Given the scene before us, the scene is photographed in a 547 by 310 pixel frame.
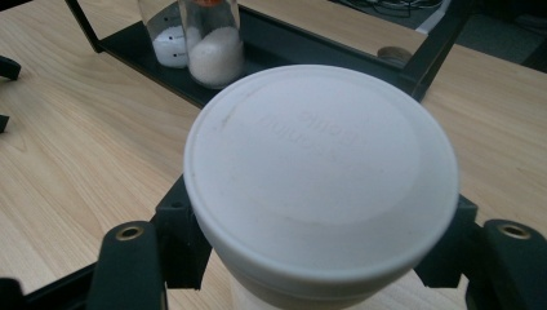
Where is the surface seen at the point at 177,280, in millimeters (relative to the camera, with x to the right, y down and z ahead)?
(-28, 37, 83)

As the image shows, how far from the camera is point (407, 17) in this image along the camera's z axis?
188.9cm

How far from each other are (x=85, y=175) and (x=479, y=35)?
2.231 metres

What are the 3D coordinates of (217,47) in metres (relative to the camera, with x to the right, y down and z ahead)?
(-0.055, -0.110, 0.281)

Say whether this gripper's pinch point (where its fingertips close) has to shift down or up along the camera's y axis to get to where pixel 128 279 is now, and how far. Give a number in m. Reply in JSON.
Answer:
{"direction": "down", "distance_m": 0.018}

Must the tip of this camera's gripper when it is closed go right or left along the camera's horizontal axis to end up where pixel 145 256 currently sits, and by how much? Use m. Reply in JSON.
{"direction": "left", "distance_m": 0.039}

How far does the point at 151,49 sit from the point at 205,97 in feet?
0.415

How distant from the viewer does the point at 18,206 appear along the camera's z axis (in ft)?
0.800

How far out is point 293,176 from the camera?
6.8cm

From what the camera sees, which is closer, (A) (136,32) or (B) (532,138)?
(B) (532,138)

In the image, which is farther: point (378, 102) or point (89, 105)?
point (89, 105)

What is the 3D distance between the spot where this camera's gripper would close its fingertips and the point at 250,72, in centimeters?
25.8

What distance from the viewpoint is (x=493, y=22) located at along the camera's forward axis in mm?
1842

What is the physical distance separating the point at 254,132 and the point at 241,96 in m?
0.016

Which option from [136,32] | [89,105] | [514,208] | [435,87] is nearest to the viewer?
[514,208]

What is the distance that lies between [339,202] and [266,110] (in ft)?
0.115

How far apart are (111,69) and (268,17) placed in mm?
233

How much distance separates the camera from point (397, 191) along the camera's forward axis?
0.066 meters

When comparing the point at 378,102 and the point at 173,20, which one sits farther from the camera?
the point at 173,20

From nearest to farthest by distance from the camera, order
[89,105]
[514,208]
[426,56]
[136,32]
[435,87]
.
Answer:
[426,56]
[514,208]
[89,105]
[435,87]
[136,32]

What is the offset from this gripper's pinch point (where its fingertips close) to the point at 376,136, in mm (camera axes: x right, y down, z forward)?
(19, -14, -36)

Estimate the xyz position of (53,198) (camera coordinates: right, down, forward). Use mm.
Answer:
(-196, 38, 249)

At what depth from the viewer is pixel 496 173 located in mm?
276

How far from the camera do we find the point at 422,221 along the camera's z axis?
0.062 metres

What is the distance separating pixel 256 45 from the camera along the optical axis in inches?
14.90

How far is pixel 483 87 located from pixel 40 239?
0.500 metres

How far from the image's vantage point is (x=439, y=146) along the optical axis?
7.4 cm
